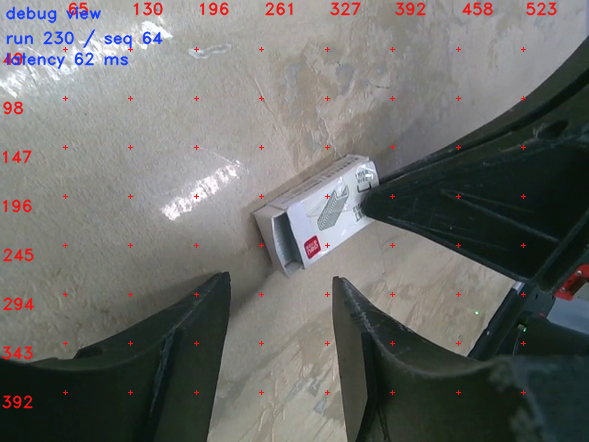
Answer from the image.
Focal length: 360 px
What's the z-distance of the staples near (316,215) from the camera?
0.158 meters.
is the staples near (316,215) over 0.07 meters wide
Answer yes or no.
No.
